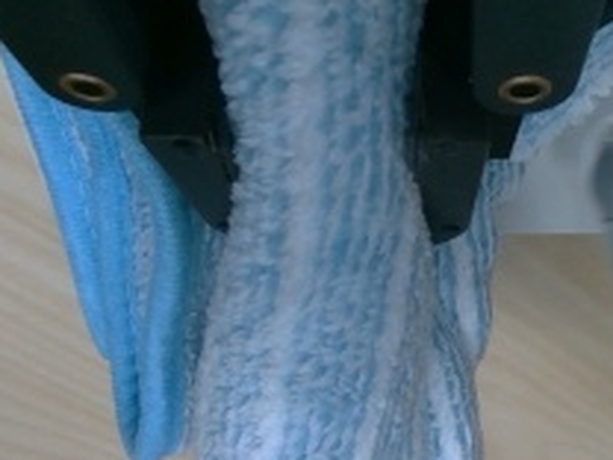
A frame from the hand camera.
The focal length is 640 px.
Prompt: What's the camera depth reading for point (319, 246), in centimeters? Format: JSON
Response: {"estimate_cm": 8}

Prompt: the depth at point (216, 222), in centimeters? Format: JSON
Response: {"estimate_cm": 9}

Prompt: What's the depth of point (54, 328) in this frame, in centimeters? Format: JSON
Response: {"estimate_cm": 19}

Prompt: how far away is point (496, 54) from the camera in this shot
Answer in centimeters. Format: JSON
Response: {"estimate_cm": 6}

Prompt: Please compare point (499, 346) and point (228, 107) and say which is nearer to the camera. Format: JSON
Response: {"estimate": "point (228, 107)"}

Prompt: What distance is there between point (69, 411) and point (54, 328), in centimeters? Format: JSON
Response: {"estimate_cm": 4}

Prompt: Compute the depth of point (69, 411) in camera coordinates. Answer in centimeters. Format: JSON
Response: {"estimate_cm": 21}

